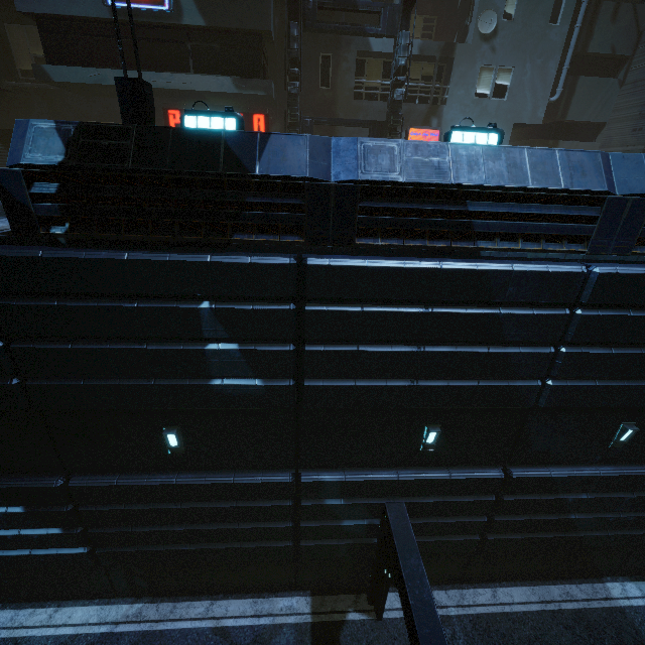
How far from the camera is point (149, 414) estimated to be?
7770 millimetres

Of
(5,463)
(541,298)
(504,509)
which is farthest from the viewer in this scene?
(504,509)

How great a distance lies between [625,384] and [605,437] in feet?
6.67

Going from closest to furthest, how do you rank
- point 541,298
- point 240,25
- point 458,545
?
1. point 541,298
2. point 458,545
3. point 240,25

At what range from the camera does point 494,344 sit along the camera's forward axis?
7441 mm

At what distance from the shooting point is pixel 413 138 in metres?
16.6

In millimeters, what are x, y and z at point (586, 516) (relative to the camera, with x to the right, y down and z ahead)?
(8331, 6133, 10195)

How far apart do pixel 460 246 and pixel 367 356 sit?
301 centimetres

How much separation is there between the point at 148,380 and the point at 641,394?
11.9 m

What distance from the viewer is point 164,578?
10.6 meters

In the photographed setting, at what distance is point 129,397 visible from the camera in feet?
23.9

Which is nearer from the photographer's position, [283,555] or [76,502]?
[76,502]

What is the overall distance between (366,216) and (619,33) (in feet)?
70.7

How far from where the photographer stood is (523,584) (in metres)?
11.9

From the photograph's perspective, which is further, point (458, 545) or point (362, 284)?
point (458, 545)

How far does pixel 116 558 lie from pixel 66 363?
22.7 ft

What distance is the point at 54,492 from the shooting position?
838 centimetres

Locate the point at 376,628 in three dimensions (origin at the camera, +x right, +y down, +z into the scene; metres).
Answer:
(1.77, 10.03, 10.57)

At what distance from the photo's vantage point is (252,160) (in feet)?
19.7

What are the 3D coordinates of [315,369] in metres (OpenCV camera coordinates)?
(-0.15, 1.05, 7.24)

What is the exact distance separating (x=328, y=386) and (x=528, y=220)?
18.3 ft

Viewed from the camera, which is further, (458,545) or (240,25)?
(240,25)

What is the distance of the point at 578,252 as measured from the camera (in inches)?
278
